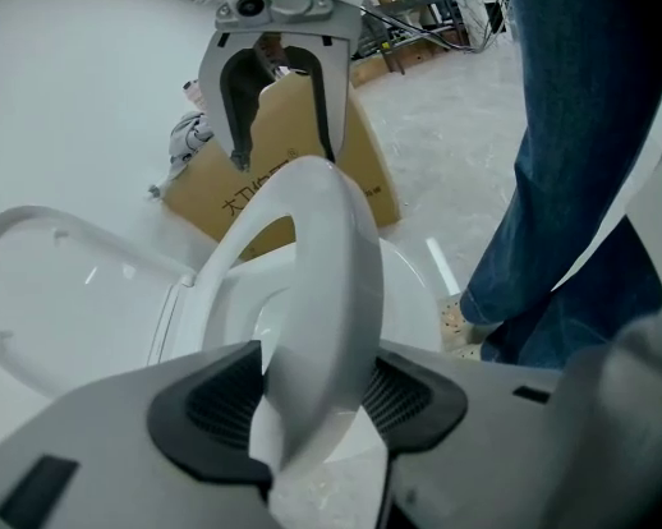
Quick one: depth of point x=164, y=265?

37.8 centimeters

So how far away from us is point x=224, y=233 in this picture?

76.9 centimeters

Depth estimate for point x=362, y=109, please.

45.4 centimeters

